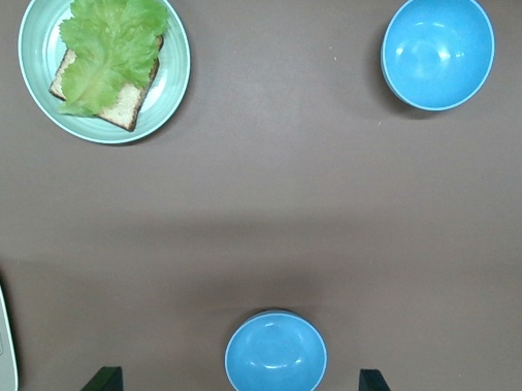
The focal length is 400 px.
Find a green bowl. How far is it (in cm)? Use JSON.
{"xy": [41, 49], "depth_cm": 48.3}
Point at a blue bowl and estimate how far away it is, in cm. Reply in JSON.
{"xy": [437, 46], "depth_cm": 50.9}
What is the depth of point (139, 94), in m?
0.49
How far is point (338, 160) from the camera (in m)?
0.54
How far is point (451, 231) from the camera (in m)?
0.56
